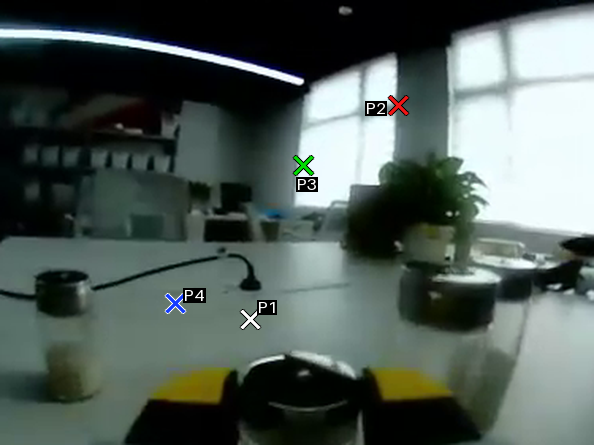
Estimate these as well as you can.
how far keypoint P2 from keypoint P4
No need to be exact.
Approx. 316 cm

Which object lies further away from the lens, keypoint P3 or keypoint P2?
Keypoint P3

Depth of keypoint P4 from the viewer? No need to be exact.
Approx. 44 cm

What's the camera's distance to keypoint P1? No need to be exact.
Approx. 41 cm

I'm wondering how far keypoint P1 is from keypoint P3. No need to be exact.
Approx. 414 cm

